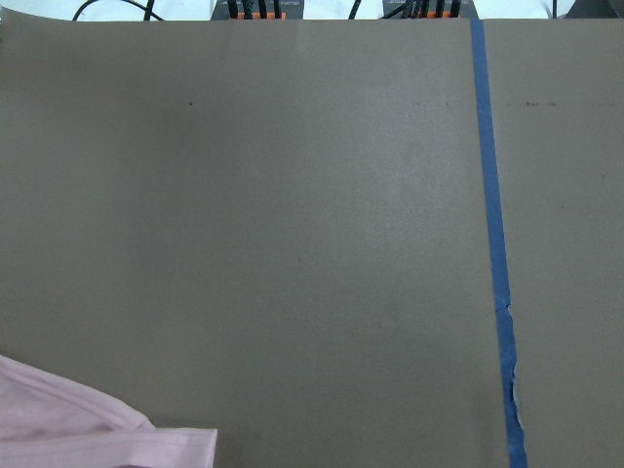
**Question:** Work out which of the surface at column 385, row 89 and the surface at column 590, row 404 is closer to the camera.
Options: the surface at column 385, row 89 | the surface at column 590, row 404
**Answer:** the surface at column 590, row 404

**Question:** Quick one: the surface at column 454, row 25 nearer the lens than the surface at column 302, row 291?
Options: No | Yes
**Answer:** No

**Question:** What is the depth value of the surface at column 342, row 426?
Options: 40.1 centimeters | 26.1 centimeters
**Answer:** 26.1 centimeters

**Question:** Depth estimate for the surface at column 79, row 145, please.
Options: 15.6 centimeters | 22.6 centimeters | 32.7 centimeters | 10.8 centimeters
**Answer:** 32.7 centimeters

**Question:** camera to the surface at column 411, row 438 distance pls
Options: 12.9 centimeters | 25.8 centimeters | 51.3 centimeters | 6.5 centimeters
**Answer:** 25.8 centimeters

